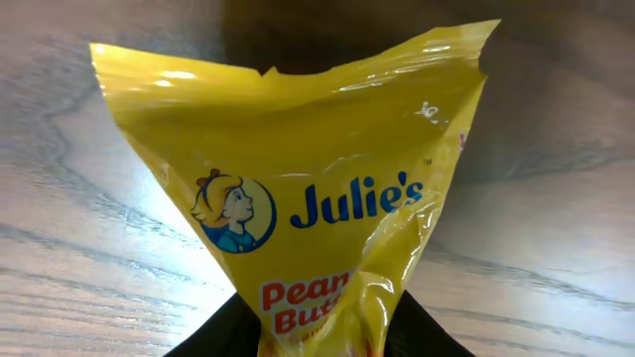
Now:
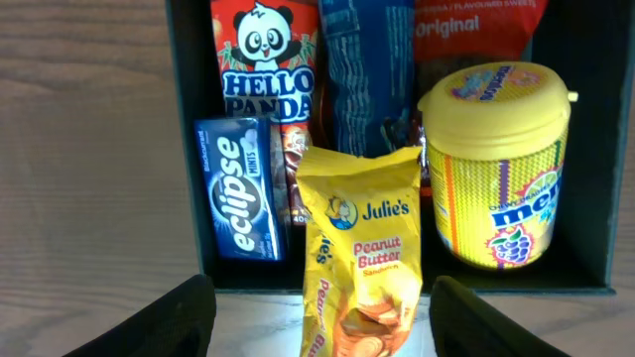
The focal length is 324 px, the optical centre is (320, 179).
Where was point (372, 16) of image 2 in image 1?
out of view
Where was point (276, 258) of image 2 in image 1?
out of view
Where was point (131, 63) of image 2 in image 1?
out of view
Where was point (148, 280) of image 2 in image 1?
out of view
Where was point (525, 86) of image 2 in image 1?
out of view
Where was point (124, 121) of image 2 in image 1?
out of view
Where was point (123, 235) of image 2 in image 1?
out of view
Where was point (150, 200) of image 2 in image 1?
out of view
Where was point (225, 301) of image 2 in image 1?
out of view
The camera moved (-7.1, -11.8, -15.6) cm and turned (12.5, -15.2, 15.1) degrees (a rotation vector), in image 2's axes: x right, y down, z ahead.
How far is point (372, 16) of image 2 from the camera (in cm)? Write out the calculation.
Same point in image 1: out of view, so can't triangulate
Estimated depth ≈ 13.6 cm
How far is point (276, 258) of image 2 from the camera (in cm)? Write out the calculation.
Same point in image 1: out of view, so can't triangulate
Estimated depth ≈ 16.9 cm
